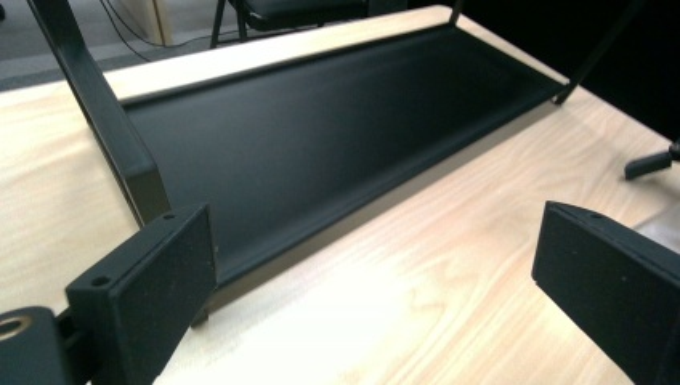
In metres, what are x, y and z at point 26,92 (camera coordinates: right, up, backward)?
(-0.289, 0.093, -0.318)

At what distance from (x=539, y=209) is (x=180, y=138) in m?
0.336

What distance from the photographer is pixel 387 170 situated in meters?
0.314

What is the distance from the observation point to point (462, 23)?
0.589 meters

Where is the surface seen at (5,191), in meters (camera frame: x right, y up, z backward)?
(-0.241, 0.001, -0.249)

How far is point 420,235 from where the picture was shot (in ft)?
0.945

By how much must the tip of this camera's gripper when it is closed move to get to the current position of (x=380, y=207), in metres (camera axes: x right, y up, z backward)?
(0.025, -0.005, -0.185)

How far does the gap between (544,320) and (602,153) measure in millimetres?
267

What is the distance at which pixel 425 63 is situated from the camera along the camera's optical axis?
457 millimetres

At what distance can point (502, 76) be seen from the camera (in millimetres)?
467

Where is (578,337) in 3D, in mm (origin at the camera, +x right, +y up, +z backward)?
(172, -105, -250)

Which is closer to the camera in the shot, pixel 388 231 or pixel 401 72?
pixel 388 231

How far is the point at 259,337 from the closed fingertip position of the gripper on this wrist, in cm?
14.4

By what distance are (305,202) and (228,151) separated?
0.274ft

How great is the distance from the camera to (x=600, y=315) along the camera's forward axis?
0.249 ft

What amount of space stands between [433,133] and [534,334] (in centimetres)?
20.2

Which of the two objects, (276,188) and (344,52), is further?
(344,52)

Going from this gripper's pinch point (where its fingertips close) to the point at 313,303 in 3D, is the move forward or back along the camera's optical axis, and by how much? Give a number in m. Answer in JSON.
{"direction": "forward", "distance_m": 0.121}

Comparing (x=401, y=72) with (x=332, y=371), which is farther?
(x=401, y=72)

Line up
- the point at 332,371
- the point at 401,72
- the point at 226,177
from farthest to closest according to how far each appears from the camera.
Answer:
1. the point at 401,72
2. the point at 226,177
3. the point at 332,371

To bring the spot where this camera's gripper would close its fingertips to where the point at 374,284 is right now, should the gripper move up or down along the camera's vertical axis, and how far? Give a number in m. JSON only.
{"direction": "down", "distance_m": 0.059}

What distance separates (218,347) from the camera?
0.207m

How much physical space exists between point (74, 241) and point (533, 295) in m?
0.333

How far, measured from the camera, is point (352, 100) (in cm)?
37.4

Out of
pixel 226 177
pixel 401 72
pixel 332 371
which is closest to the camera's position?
pixel 332 371

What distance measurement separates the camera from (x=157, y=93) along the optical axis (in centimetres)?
32.1

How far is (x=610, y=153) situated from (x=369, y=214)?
0.332m
